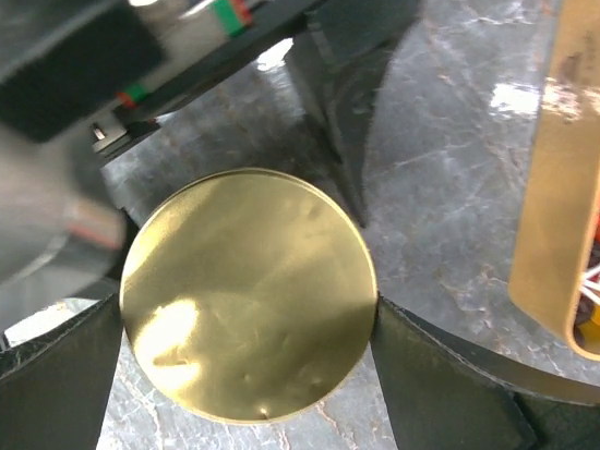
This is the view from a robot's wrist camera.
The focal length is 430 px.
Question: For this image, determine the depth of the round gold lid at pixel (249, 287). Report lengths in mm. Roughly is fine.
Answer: 131 millimetres.

